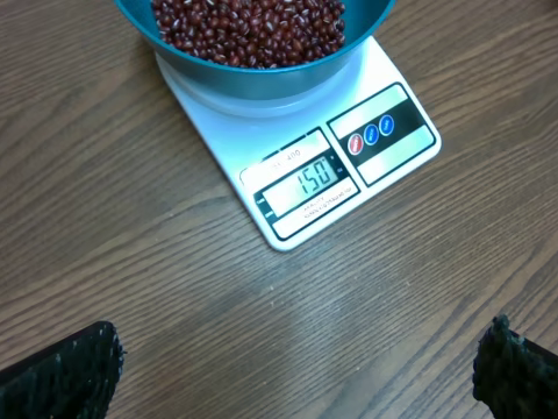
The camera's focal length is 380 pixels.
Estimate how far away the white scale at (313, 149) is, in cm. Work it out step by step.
True size ≈ 15.1 cm
Edges: (216, 159), (384, 52)
Apparent size = sqrt((384 - 216)^2 + (159 - 52)^2) = 199 px
Depth = focal length * true size / apparent size = 380 * 15.1 / 199 = 28.8 cm
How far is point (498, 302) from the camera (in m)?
0.278
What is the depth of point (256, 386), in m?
0.247
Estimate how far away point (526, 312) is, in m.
0.278
